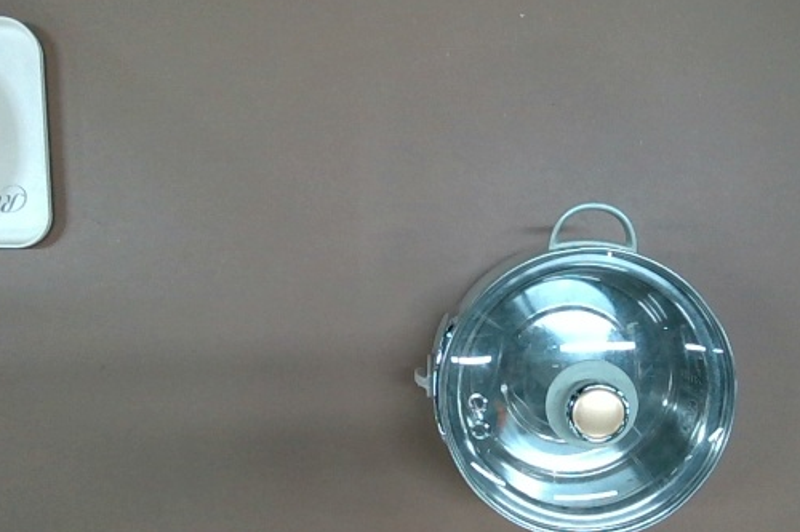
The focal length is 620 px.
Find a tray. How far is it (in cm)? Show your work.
Location: (7, 133)
Endpoints: (10, 18), (10, 248)
Apparent size = 248 - 18 = 230 px
Real size ≈ 21.8 cm
Distance = focal length · real size / apparent size = 620 · 21.8 / 230 = 58.8 cm
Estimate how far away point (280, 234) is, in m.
0.610
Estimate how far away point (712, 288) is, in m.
0.614
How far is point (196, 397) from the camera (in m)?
0.625
